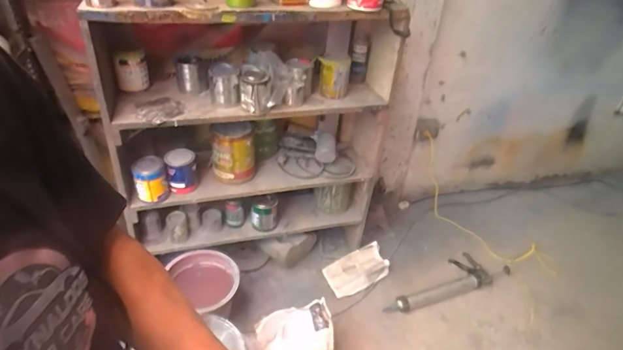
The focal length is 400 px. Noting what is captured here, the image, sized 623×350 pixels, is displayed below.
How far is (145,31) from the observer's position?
129.4cm

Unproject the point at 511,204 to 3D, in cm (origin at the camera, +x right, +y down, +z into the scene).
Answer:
(100.3, 14.6, 202.5)

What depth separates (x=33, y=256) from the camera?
219mm

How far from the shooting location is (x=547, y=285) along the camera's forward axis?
1.670m

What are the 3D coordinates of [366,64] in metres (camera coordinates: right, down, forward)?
(0.198, -0.395, 1.447)

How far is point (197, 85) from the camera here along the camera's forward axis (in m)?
1.343

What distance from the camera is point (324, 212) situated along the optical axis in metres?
1.650

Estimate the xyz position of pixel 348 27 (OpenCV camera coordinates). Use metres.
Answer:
(0.131, -0.523, 1.431)

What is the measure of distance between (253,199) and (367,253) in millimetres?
593

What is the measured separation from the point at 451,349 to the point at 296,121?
1.053m

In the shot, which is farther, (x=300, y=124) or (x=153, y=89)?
(x=300, y=124)

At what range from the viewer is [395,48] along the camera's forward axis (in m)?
1.267

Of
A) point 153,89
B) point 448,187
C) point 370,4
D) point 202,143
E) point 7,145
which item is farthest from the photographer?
point 448,187

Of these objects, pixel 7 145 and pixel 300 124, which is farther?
pixel 300 124

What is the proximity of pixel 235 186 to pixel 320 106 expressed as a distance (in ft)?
1.383

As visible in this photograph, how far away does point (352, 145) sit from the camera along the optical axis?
5.448 ft

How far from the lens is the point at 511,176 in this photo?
2.136m

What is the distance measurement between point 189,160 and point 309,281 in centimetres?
68.8

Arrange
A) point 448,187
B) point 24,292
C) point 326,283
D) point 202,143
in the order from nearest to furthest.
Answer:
point 24,292 → point 202,143 → point 326,283 → point 448,187

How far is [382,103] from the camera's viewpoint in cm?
134.0

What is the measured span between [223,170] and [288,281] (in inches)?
20.79

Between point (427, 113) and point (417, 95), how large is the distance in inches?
7.50

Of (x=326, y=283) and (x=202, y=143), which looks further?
(x=326, y=283)
